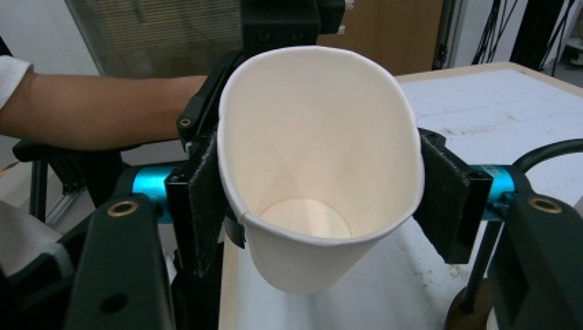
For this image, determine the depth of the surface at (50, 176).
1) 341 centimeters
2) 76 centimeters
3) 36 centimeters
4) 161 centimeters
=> 4
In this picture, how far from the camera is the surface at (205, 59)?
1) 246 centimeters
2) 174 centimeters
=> 1
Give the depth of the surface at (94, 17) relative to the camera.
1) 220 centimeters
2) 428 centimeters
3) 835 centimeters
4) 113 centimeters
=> 1
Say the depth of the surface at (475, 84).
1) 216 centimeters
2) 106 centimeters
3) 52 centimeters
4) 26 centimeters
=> 3
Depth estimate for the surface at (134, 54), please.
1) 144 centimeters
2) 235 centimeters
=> 2
